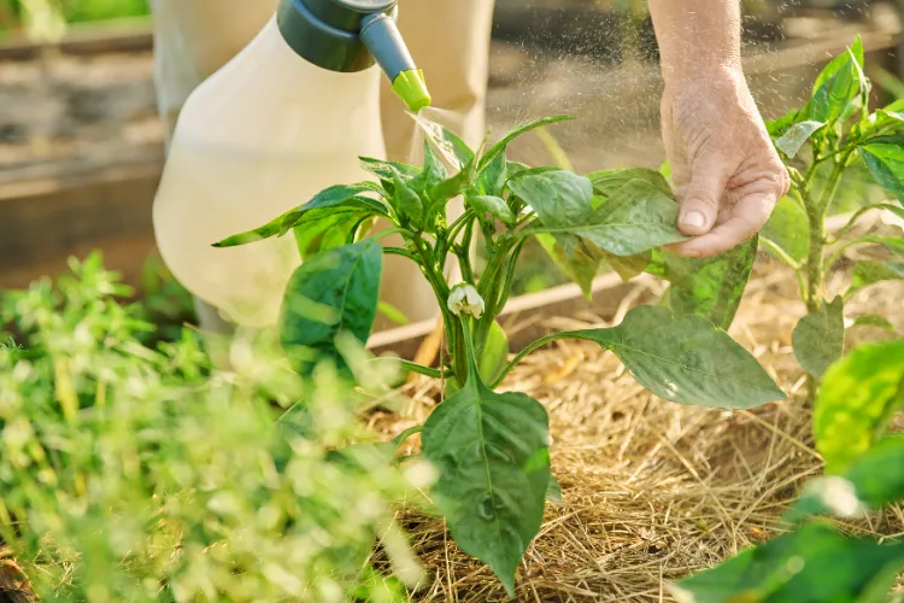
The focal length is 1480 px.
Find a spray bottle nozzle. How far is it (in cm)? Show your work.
Pixel: (394, 59)
Edges: (369, 15), (423, 107)
Apparent size = sqrt((423 - 369)^2 + (107 - 15)^2) = 107 px
Physical size ≈ 7.0 cm
Depth = focal length * physical size / apparent size = 1480 * 7.0 / 107 = 96.8 cm
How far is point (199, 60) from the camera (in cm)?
125.5
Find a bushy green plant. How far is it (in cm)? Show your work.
Pixel: (477, 344)
Edges: (222, 243), (781, 392)
Apparent size = sqrt((781 - 222)^2 + (392 - 243)^2) = 579 px
Physical size ≈ 35.2 cm
Depth = focal length * physical size / apparent size = 1480 * 35.2 / 579 = 90.0 cm
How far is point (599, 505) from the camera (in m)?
1.03
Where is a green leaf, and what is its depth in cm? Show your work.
Pixel: (686, 359)
Edges: (563, 333), (782, 396)
Apparent size = sqrt((782 - 563)^2 + (396 - 333)^2) = 228 px
Physical size ≈ 14.1 cm
Depth = focal length * physical size / apparent size = 1480 * 14.1 / 228 = 91.5 cm
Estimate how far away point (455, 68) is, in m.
1.30
